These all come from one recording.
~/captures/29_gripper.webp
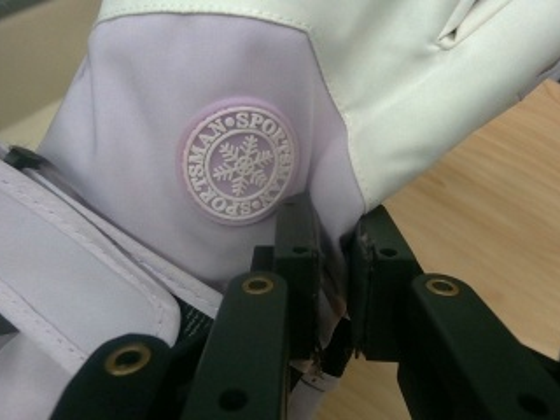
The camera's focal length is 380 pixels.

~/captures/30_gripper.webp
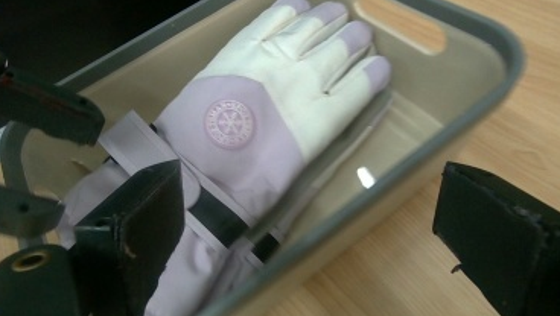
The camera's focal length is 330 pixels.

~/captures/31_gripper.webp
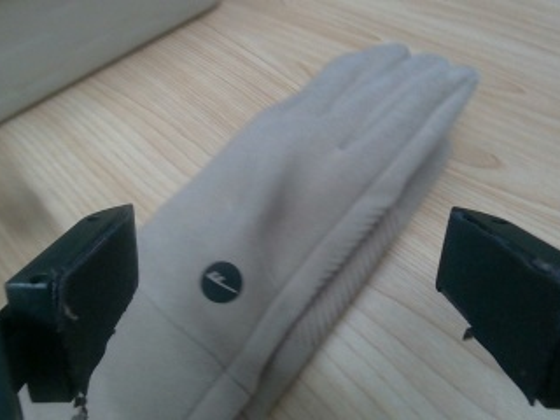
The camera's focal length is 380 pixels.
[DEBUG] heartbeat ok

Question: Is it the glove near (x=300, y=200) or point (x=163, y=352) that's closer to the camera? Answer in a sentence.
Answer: Point (x=163, y=352) is closest.

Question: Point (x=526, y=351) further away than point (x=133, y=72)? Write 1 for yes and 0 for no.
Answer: 0

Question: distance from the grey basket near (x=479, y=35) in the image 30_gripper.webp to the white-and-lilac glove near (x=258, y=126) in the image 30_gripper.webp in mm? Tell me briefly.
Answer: 135 millimetres or so.

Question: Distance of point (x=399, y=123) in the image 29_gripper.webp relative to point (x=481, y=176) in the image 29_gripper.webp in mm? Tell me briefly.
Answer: Best guess: 252 millimetres.

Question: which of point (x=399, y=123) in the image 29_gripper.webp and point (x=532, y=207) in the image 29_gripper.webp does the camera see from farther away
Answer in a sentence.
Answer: Point (x=532, y=207) in the image 29_gripper.webp is farther.

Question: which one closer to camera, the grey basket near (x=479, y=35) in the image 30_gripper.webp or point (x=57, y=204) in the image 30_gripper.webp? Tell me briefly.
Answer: Going with point (x=57, y=204) in the image 30_gripper.webp.

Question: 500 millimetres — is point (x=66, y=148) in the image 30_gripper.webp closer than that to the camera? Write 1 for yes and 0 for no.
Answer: 1

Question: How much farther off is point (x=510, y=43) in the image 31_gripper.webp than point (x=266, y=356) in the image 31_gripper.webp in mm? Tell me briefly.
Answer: 133 millimetres behind.

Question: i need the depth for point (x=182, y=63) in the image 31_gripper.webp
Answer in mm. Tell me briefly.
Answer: Approximately 272 millimetres.

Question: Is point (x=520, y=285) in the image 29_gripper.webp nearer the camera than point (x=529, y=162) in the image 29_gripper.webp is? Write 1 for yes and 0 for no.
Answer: 1

